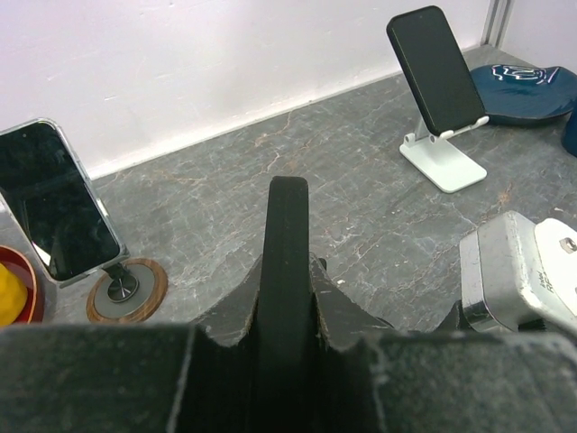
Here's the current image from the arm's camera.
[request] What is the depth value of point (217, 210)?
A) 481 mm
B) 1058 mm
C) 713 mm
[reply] A)
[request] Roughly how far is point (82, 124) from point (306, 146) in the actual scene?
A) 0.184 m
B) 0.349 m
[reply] B)
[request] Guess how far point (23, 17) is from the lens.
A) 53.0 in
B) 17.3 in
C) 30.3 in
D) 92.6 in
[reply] B)
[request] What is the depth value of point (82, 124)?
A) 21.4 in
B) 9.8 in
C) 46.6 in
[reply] A)
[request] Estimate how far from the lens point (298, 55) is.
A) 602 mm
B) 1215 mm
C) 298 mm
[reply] A)
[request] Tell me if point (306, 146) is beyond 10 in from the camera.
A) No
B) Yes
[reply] B)
